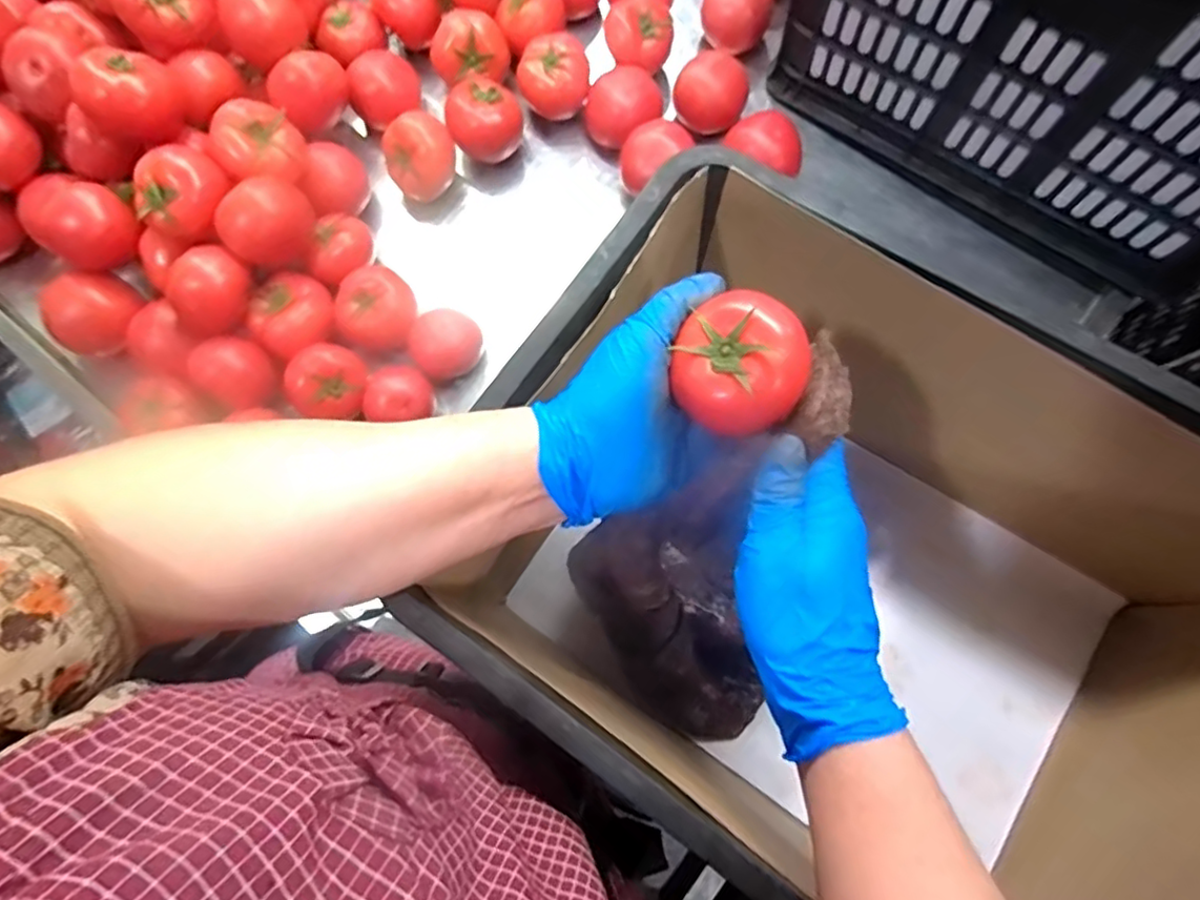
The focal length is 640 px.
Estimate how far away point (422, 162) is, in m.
0.611
